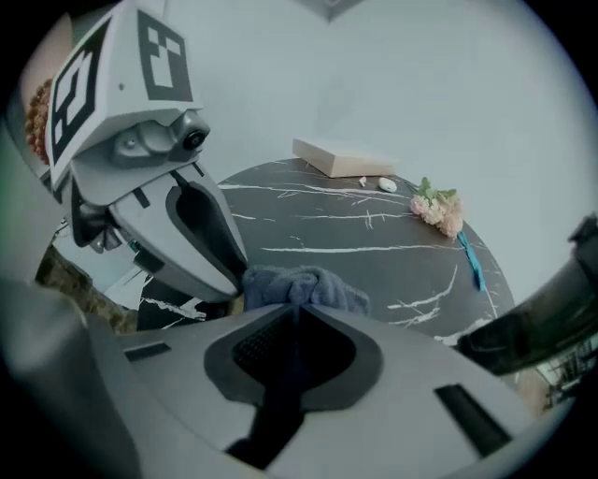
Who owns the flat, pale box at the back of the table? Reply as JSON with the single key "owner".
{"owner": "can't tell from the photo"}
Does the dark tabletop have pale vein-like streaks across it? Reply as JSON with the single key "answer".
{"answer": "yes"}
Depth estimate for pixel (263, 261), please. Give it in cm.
15.7
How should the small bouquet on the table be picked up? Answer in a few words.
Gently by the stems, without crushing the blooms
